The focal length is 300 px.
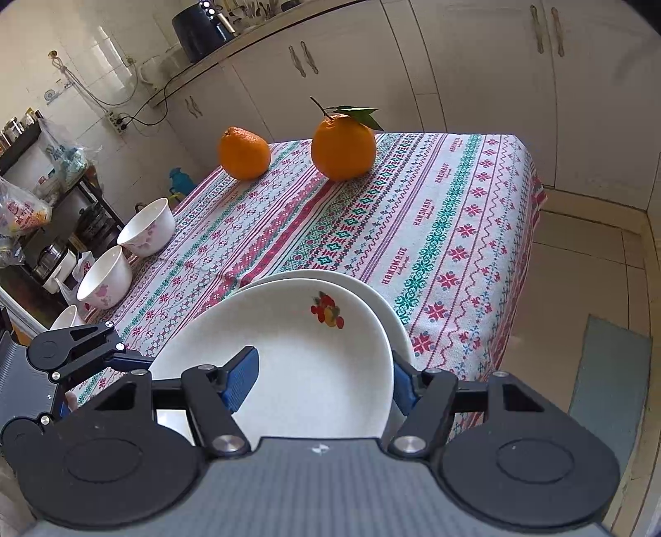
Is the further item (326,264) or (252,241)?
(252,241)

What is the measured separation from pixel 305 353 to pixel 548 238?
988 millimetres

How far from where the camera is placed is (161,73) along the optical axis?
1.381 m

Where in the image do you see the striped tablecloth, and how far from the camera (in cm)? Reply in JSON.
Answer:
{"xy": [446, 198], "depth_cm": 28.3}

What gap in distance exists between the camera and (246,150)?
0.437 m

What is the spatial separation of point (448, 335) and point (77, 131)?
6.766 feet

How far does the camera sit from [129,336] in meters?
0.339

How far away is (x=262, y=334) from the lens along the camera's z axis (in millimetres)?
201

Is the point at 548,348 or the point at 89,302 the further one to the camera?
the point at 548,348

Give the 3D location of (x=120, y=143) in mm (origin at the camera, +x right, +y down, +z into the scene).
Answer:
(-1232, -862, 1459)

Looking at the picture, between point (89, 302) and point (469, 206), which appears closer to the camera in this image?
point (469, 206)

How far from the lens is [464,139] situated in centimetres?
34.1

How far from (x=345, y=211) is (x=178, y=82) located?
1.594 m

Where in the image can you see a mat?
[607,380]

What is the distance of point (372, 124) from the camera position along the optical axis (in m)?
0.323

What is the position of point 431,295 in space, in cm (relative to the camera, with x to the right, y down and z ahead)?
(8.4, 0.8, 22.0)

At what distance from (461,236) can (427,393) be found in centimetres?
20.0

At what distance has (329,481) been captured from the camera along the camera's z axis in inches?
1.74

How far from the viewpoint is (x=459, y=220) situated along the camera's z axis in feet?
0.837
